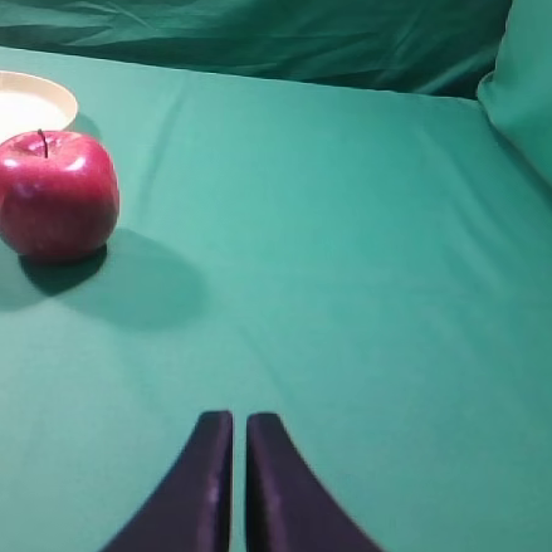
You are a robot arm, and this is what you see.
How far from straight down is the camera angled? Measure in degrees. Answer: 54°
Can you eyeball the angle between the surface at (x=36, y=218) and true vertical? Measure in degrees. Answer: 2°
